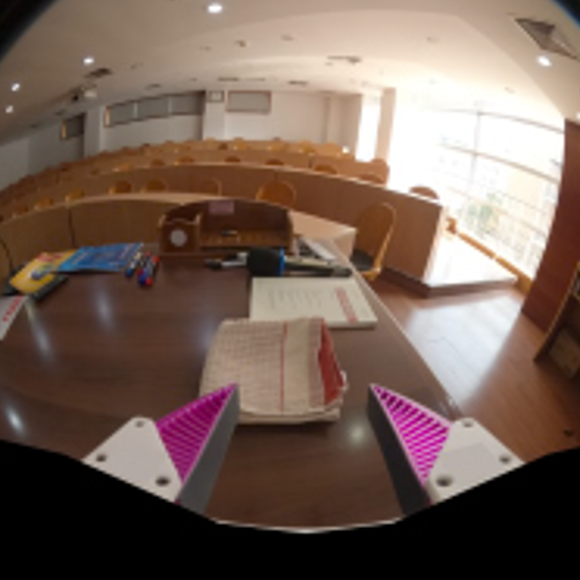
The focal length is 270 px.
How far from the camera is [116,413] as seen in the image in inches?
12.17

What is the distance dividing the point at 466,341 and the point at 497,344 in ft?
1.201

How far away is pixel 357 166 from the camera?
3.688 metres

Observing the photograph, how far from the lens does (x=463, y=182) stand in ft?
12.366

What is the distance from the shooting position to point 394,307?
237.5 cm

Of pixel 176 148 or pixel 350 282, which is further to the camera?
pixel 176 148

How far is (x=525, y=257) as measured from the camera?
2.727 metres

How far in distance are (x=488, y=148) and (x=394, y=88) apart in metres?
2.259

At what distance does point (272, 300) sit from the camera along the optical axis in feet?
1.884

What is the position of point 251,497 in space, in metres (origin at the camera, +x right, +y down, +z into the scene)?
(-0.049, 0.238, 0.242)

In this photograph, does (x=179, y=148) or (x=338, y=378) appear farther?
(x=179, y=148)

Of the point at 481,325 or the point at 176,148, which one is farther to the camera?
the point at 176,148

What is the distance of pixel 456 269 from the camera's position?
9.364 feet

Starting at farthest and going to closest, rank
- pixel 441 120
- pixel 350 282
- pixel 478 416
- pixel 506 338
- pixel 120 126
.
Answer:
1. pixel 120 126
2. pixel 441 120
3. pixel 506 338
4. pixel 478 416
5. pixel 350 282

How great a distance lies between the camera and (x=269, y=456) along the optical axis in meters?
0.294

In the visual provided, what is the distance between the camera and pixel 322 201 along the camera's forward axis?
279.5 cm

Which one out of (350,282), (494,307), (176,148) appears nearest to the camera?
(350,282)

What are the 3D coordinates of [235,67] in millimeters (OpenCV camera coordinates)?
(-954, -3588, 3213)

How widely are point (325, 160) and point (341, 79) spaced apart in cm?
218.9

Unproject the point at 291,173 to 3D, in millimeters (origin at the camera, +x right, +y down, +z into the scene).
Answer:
(6, -1312, 2874)

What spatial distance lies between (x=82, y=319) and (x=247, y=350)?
1.332ft

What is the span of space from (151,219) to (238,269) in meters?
1.901

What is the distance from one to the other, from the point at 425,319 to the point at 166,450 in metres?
2.478
